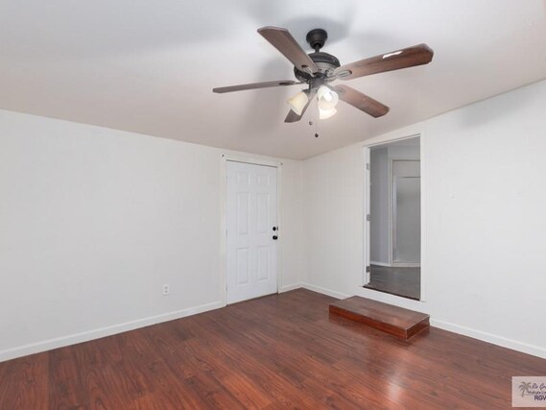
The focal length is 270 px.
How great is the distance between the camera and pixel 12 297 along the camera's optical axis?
246 centimetres

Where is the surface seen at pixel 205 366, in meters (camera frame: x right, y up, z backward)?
(-0.57, -1.36, -2.32)

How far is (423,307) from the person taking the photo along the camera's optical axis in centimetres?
312

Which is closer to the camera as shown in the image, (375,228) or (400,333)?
(400,333)

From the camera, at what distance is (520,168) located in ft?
8.06

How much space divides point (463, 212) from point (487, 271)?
60 centimetres

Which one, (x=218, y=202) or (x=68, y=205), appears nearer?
(x=68, y=205)

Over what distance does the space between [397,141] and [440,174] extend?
29.4 inches

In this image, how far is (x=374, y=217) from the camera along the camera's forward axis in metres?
5.72

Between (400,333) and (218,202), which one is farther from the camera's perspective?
(218,202)

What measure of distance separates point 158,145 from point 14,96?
128 centimetres

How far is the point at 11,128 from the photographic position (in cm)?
249

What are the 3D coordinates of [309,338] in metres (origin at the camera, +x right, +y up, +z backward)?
(0.38, -1.37, -2.80)

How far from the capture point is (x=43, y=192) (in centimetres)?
261

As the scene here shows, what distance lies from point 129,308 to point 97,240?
829 millimetres

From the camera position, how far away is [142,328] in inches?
121

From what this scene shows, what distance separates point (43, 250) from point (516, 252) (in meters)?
4.39

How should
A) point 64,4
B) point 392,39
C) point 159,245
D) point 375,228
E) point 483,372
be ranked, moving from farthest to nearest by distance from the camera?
point 375,228, point 159,245, point 483,372, point 392,39, point 64,4

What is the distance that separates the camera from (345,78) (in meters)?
1.55

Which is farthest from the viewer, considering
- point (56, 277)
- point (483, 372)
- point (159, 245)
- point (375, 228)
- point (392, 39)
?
point (375, 228)

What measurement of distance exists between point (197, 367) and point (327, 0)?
107 inches

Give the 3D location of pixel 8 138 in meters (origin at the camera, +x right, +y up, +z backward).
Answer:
(-2.36, 0.59, -2.47)

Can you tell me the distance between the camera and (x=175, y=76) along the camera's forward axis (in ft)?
6.63
